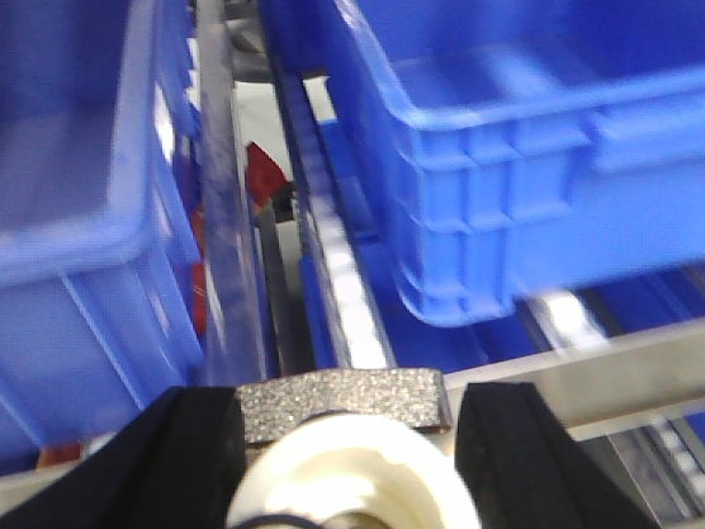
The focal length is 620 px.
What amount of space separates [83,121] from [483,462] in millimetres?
669

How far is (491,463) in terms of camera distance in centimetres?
8.8

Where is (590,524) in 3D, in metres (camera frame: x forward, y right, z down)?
(0.075, 0.028, 0.030)

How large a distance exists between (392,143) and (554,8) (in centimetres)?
49.4

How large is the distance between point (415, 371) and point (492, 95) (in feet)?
2.004

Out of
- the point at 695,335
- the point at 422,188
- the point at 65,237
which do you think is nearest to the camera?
the point at 65,237

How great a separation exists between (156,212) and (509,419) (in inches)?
10.03

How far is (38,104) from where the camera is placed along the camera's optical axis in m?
0.665

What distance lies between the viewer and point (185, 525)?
79mm

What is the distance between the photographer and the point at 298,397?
0.389 feet

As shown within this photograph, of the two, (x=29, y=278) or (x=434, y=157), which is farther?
(x=434, y=157)

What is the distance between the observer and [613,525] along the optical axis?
0.074 meters

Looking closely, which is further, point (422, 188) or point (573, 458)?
point (422, 188)

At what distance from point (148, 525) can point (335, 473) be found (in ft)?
0.106

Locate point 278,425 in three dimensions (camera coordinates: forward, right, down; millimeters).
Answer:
(115, -14, 29)

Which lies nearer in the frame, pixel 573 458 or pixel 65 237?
pixel 573 458

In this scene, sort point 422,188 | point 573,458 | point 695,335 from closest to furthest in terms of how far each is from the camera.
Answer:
point 573,458, point 422,188, point 695,335

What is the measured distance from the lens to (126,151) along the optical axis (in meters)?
0.314

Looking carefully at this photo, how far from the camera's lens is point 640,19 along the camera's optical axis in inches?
25.16

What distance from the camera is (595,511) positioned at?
0.077 m

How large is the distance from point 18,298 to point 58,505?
0.268 m

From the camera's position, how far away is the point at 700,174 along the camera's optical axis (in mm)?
411

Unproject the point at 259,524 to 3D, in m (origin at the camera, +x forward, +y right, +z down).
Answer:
(0.091, -0.013, 0.037)
